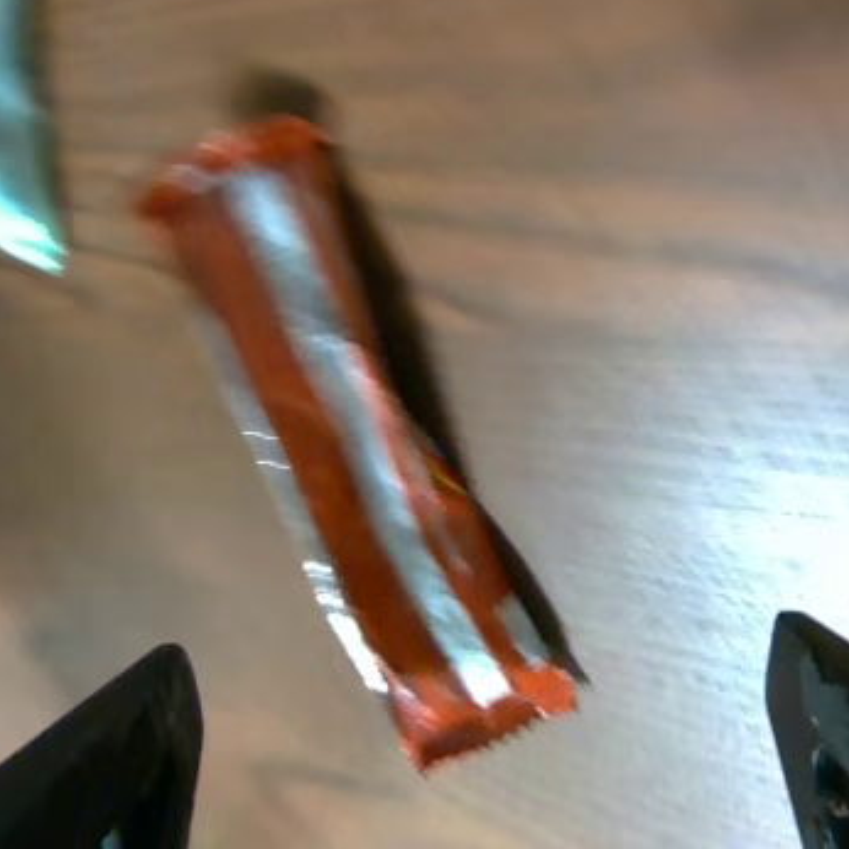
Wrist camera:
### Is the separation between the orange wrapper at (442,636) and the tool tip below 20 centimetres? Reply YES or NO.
YES.

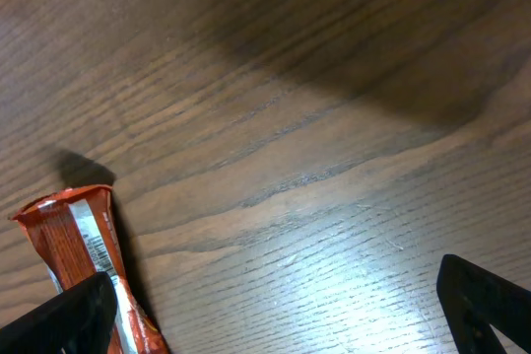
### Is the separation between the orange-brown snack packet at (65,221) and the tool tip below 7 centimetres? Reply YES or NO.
NO.

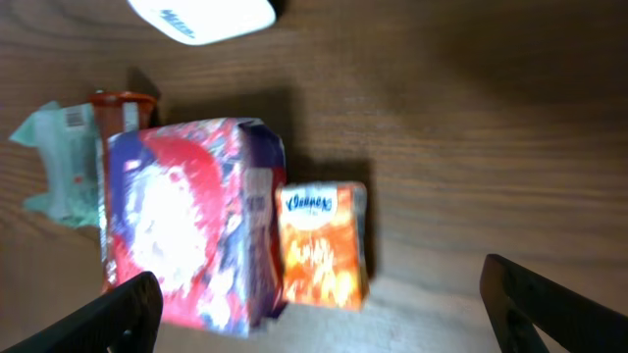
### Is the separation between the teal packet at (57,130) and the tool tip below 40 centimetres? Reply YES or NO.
YES.

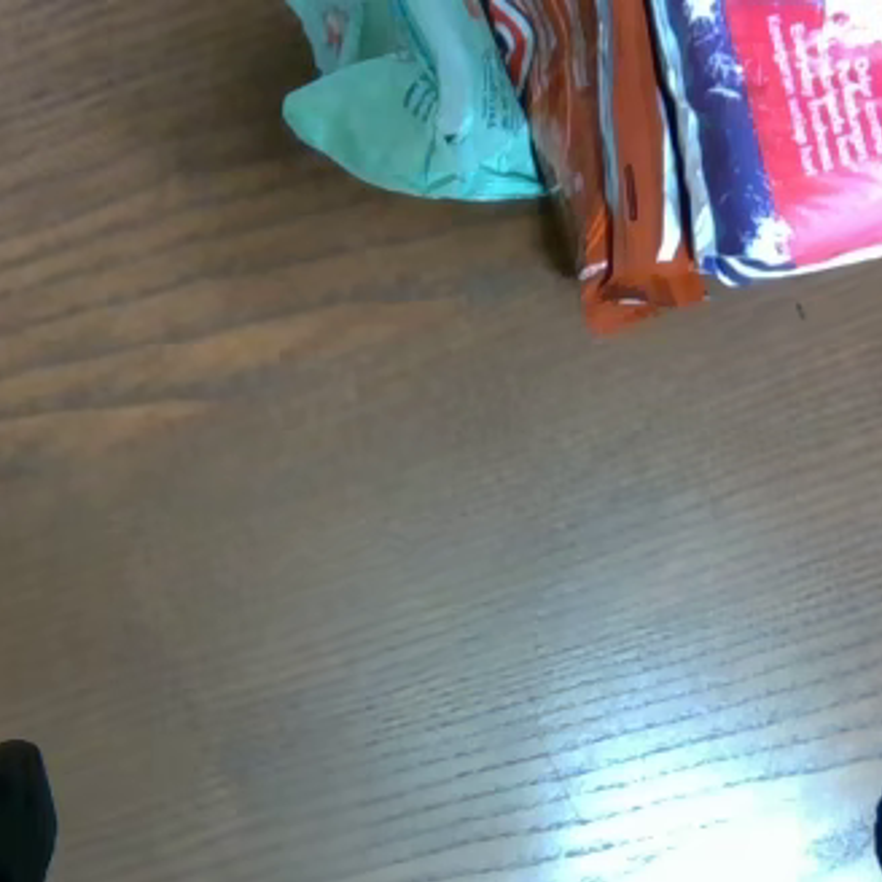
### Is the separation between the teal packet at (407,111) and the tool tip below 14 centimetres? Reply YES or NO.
NO.

